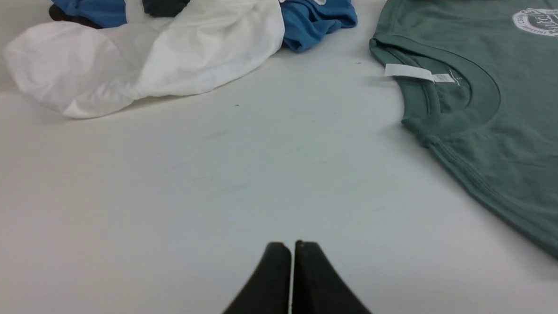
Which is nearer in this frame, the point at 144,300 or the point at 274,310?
the point at 274,310

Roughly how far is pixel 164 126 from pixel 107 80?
0.079m

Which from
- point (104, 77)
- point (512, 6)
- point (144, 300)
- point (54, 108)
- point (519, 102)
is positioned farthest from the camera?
point (512, 6)

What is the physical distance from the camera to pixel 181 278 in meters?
0.263

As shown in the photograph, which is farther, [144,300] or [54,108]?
[54,108]

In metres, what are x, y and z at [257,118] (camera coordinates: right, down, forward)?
(-0.019, -0.035, 0.389)

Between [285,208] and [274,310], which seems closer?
[274,310]

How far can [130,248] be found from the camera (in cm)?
28.5

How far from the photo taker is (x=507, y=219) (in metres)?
0.275

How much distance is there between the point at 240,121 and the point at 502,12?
0.366m

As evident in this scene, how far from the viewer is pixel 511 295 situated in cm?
23.8

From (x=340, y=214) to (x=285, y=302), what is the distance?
0.216 meters

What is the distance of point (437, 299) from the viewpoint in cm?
24.0

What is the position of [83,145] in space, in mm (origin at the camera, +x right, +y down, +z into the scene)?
(-170, -10, 374)

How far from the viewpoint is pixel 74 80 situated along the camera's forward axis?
460mm

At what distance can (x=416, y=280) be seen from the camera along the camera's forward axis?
0.250m

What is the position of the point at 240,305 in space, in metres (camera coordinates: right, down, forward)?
(-0.007, 0.028, 0.081)

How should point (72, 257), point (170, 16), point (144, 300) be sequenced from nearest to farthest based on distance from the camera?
1. point (144, 300)
2. point (72, 257)
3. point (170, 16)

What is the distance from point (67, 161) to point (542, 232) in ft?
1.166

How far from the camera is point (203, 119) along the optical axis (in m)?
0.395

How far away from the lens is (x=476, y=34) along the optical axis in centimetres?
48.2

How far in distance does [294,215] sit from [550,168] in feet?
0.620

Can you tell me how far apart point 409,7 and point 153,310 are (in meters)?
0.477
